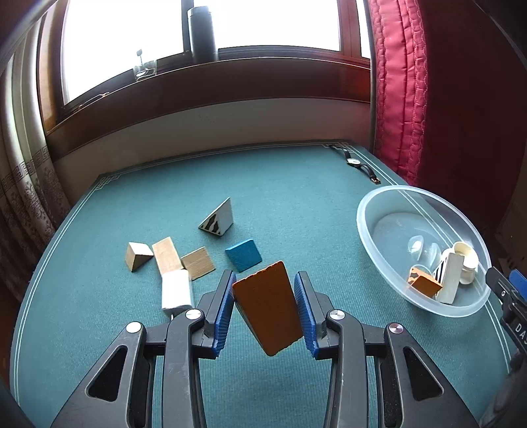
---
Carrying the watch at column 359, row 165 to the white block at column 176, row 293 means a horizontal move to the left in the frame.
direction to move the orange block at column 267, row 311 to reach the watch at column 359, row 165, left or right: right
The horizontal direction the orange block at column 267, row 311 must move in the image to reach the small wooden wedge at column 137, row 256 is left.
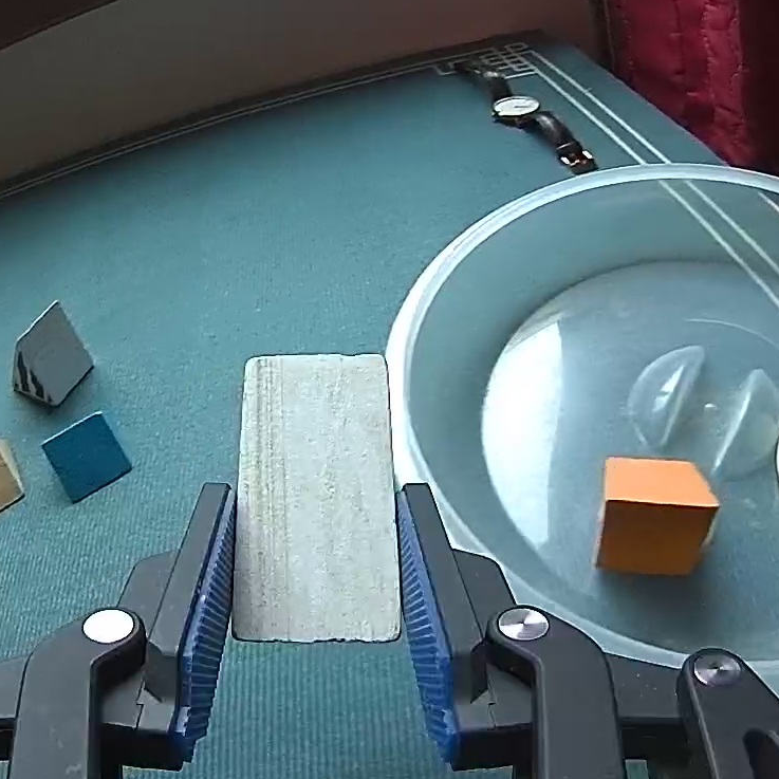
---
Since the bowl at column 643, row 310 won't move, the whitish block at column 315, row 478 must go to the right in the image to meet it.
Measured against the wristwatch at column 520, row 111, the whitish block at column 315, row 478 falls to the left in the image.
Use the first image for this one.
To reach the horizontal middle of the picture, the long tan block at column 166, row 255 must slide right.
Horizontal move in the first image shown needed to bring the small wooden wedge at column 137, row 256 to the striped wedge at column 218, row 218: right.
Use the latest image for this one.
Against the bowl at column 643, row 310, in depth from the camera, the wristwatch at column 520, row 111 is farther.
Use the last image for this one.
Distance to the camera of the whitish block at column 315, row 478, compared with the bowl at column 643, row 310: closer.
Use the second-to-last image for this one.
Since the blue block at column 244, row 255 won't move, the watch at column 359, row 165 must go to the left in the image to meet it.
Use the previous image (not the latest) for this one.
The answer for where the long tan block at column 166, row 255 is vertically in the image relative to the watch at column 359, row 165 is down.
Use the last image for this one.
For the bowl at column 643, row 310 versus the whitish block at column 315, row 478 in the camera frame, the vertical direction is up.
